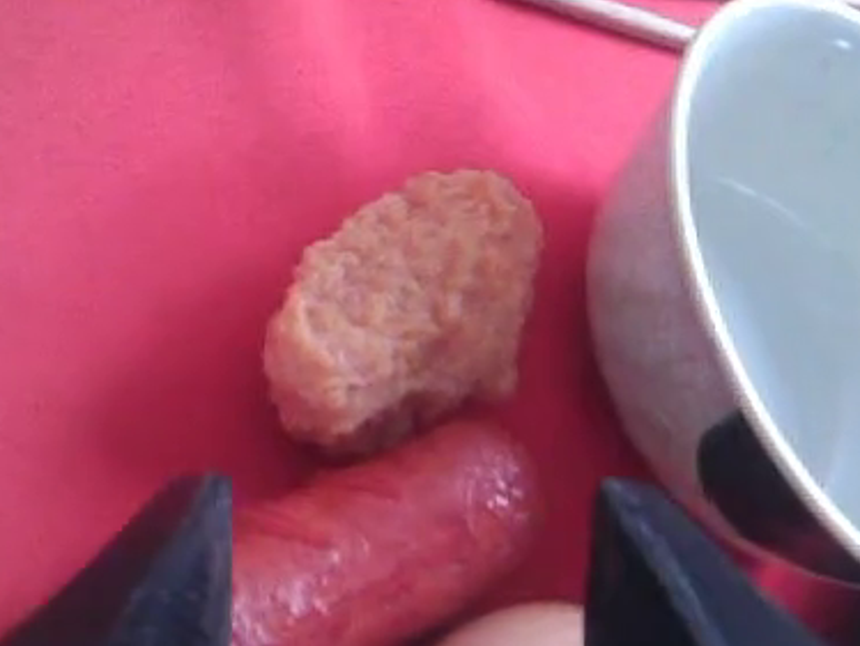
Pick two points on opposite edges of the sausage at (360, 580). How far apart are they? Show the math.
Actual size ≈ 2.8 cm
Edge pixels: (299, 485), (403, 645)
Apparent size = √((403 - 299)² + (645 - 485)²) = 191 px
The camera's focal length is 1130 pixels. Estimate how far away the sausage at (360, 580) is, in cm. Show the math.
Distance = focal length · actual size / apparent size = 1130 · 2.8 / 191 = 16.6 cm
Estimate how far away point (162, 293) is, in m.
0.19
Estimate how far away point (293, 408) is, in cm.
17.5
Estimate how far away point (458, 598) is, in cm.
17.1
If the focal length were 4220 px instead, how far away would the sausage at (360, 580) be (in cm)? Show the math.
Distance = focal length · actual size / apparent size = 4220 · 2.8 / 191 = 61.9 cm
